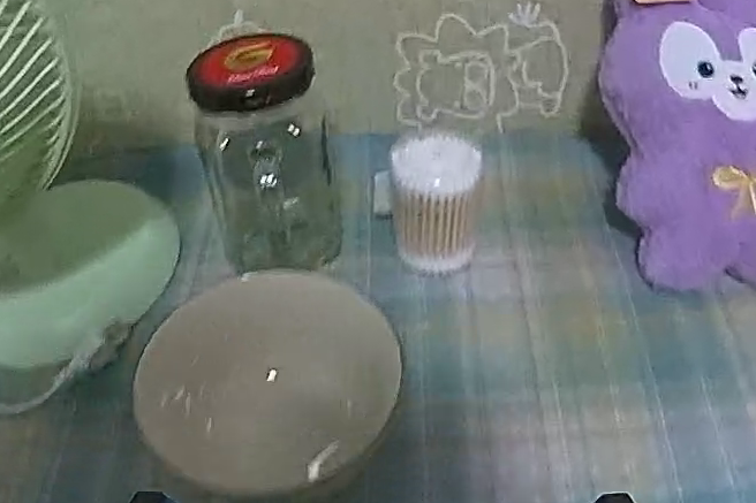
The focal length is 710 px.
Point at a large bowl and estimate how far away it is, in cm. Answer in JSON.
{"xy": [266, 388], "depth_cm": 36.6}
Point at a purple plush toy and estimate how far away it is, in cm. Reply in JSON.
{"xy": [702, 92], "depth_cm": 37.6}
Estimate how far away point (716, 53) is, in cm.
37.3
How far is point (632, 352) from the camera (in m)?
0.397
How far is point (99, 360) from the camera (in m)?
0.408
